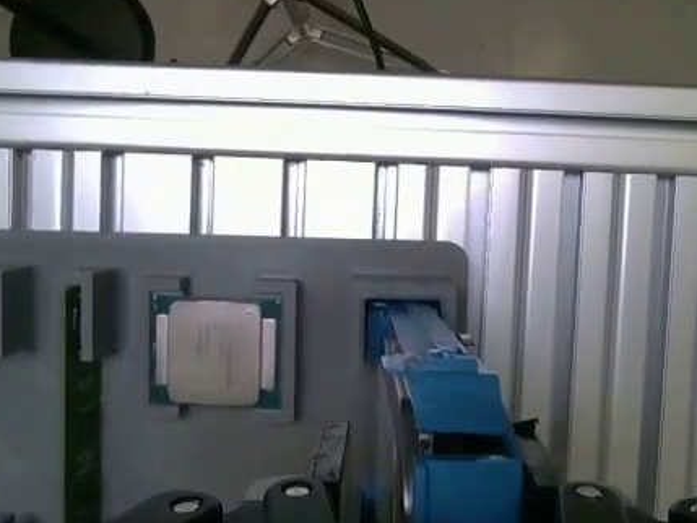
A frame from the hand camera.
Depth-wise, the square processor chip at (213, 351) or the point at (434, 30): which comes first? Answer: square processor chip at (213, 351)
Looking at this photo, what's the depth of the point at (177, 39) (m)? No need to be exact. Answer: 1.07
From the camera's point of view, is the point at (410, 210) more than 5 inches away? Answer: Yes.
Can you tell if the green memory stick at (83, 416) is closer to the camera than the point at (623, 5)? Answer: Yes.
